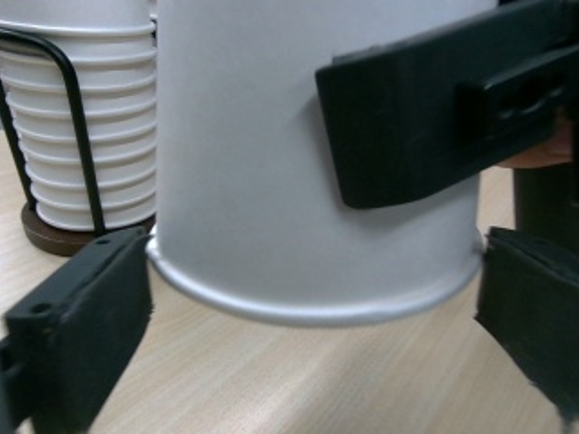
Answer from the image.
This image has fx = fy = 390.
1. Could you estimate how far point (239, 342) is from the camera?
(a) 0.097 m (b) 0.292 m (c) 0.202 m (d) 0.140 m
c
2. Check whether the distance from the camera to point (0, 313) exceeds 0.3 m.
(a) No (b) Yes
a
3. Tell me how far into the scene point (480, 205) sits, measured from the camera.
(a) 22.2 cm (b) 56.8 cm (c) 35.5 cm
c
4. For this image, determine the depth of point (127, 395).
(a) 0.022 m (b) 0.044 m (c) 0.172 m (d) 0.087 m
c
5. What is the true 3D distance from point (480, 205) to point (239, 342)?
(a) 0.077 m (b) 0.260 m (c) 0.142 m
b
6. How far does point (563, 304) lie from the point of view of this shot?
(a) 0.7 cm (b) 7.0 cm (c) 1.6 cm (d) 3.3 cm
b
